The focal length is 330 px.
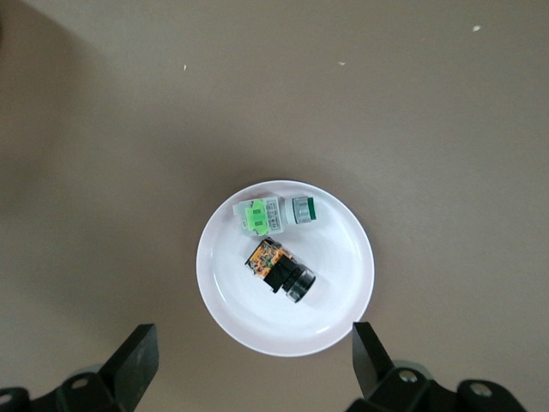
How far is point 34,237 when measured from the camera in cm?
40.3

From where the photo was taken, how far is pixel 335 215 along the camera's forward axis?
13.35 inches

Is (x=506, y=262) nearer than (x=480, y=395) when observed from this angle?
No

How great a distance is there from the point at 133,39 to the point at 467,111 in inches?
14.22

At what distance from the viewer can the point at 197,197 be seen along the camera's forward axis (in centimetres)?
36.8

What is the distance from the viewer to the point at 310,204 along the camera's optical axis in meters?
0.32

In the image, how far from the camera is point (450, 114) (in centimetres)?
32.4

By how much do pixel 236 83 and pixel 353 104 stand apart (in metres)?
0.12

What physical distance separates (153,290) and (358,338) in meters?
0.31

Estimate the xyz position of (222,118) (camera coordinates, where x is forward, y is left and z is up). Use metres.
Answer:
(0.358, 0.058, 0.095)

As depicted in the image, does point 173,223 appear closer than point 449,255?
No

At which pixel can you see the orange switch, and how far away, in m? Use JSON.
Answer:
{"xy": [279, 272], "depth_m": 0.330}

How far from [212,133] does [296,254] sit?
15.9 centimetres

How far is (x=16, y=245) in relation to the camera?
0.41 m

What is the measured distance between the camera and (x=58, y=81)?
383 millimetres

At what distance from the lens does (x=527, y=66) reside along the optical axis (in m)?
0.31

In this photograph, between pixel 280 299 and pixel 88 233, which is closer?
pixel 280 299

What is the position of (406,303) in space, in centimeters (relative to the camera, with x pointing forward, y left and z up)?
(34.3, -13.4, -10.0)
